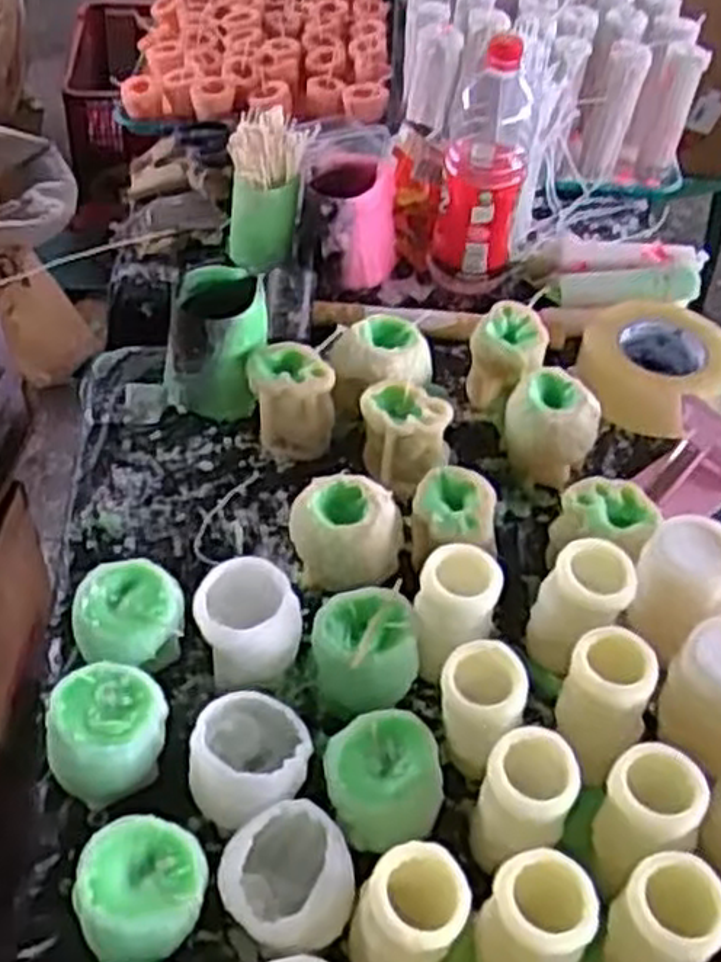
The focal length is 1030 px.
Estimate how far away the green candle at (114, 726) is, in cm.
65.2
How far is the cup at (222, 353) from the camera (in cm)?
90.4
